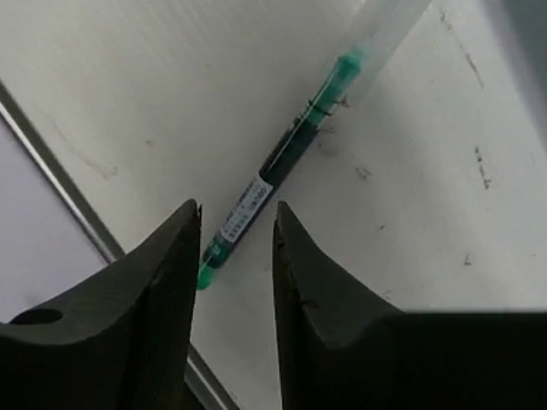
> Could you tell me how far to the left or right the green pen is from the fingers?
2.0 inches right
> Depth to the green pen, please.
Around 7.0 inches
